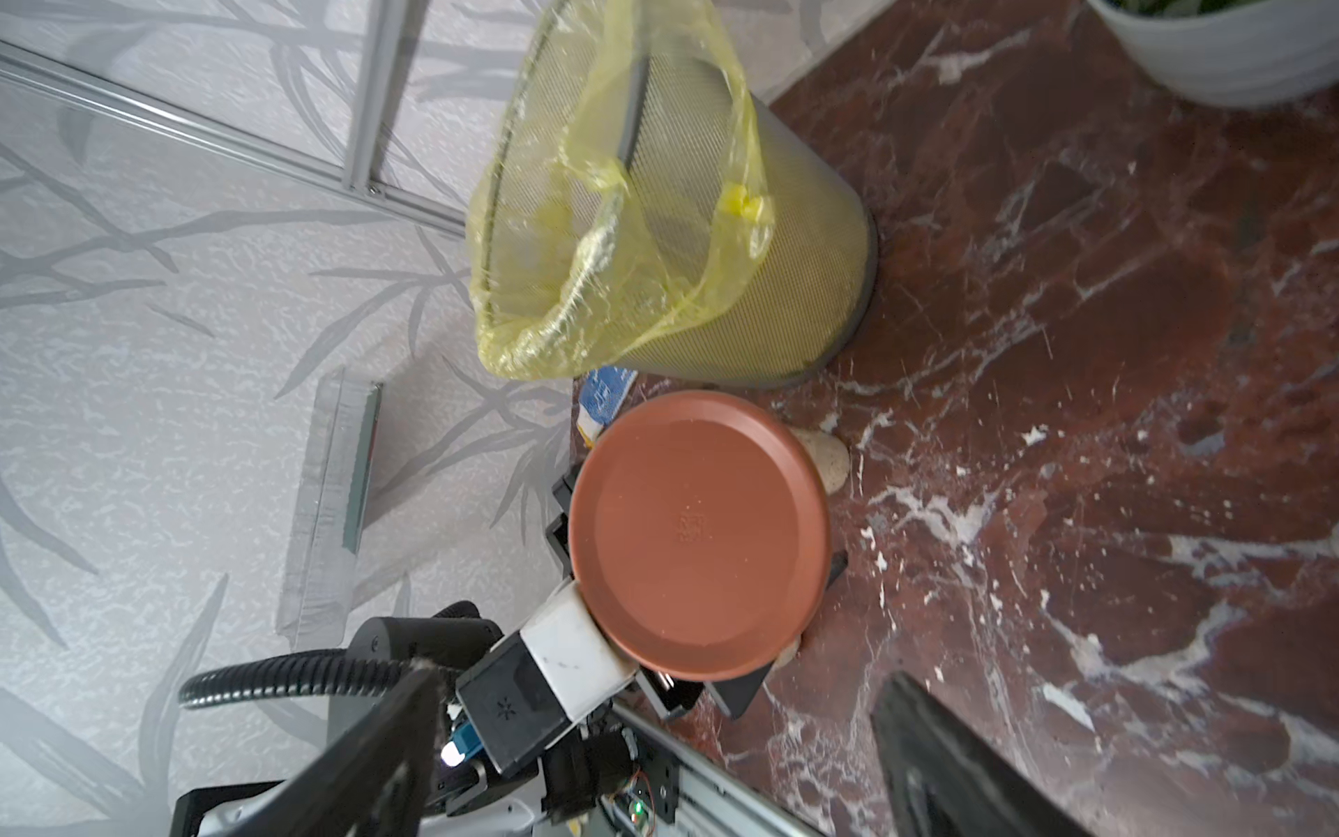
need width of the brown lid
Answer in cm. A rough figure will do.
8 cm
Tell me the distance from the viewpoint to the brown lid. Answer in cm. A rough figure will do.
14 cm
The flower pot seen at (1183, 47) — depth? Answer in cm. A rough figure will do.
22 cm
